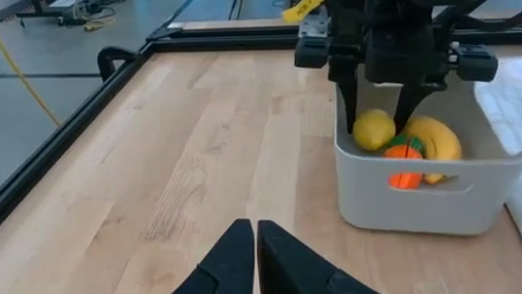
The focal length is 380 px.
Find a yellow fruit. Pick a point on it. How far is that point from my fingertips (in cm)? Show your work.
Where the fingertips would meet: at (257, 240), depth ≈ 11.0 cm
Yellow fruit: at (373, 126), depth ≈ 39.3 cm
Forward = object depth - fingertip depth = 39.3 - 11.0 = 28.3 cm
Right of the fingertips ≈ 14.5 cm
Down from the fingertips ≈ -6.8 cm
Distance = √(forward² + right² + down²) = √(28.3² + 14.5² + (-6.8)²) = 32.5 cm
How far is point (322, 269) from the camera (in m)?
0.07
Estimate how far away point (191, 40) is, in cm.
75.6
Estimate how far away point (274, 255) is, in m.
0.08
